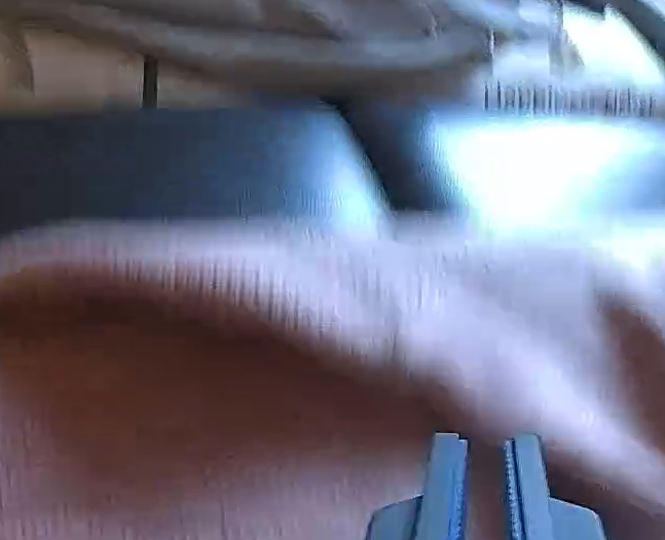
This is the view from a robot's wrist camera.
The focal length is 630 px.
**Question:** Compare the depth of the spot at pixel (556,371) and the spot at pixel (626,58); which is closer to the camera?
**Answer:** the spot at pixel (556,371)

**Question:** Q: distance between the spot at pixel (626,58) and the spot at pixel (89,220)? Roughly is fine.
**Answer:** 75 centimetres

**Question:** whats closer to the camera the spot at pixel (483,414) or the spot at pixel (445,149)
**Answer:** the spot at pixel (483,414)

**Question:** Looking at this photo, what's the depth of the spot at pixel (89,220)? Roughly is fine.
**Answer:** 27 centimetres

